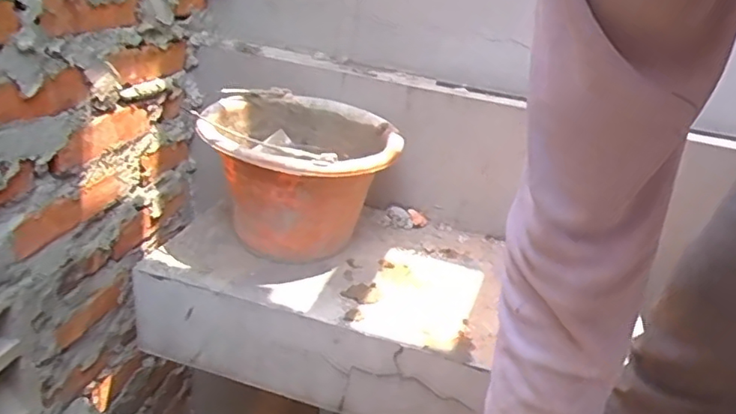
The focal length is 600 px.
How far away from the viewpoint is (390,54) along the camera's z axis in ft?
2.872

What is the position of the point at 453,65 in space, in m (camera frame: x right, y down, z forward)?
(0.121, -0.201, 0.848)

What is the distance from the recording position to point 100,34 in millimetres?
677

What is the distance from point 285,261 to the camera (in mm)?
753

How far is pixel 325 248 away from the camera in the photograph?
75.5cm

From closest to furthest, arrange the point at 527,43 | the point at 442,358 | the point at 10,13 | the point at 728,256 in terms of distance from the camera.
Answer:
the point at 728,256 → the point at 10,13 → the point at 442,358 → the point at 527,43

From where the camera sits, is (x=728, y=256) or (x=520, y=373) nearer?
(x=520, y=373)

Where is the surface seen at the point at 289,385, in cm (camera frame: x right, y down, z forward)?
(-9.2, 21.1, 70.5)

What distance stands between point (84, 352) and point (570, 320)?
69.1 cm

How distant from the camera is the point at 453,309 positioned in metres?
0.708

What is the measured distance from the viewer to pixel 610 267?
1.036 feet

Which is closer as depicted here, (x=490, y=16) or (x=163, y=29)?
(x=163, y=29)

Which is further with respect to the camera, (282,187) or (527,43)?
(527,43)

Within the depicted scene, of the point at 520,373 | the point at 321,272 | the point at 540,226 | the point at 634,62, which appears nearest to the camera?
the point at 634,62

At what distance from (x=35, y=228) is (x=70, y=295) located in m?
0.114

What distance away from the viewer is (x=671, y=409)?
0.476 m

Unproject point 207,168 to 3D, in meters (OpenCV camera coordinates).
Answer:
(-0.262, -0.063, 0.977)

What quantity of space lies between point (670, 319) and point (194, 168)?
0.716 meters

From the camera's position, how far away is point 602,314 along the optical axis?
327 millimetres

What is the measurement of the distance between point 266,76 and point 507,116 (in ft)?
1.135

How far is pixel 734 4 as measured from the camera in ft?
0.871

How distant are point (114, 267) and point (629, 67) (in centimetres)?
72.8

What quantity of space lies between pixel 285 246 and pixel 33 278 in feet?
0.920
